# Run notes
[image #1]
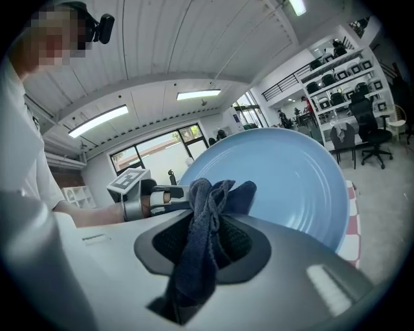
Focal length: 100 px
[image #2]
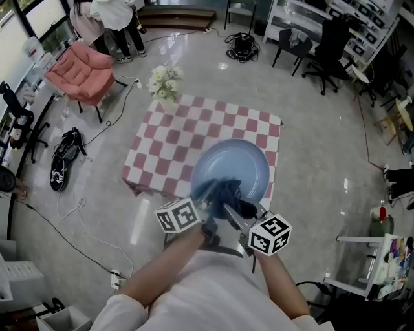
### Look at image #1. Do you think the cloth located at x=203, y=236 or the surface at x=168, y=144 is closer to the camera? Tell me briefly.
The cloth located at x=203, y=236 is nearer the lens.

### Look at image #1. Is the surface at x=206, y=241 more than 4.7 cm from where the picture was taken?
yes

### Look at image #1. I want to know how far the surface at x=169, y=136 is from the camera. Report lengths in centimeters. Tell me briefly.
Estimated at 352 cm.

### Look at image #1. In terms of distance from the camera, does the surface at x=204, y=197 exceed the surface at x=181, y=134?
no

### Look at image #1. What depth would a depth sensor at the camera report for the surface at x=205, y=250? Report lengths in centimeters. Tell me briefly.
8 cm or so.

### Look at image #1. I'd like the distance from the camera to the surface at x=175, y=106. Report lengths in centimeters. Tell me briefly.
About 275 cm.

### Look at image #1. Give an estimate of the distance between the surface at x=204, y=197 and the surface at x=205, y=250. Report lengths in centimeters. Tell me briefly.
Best guess: 5 cm.

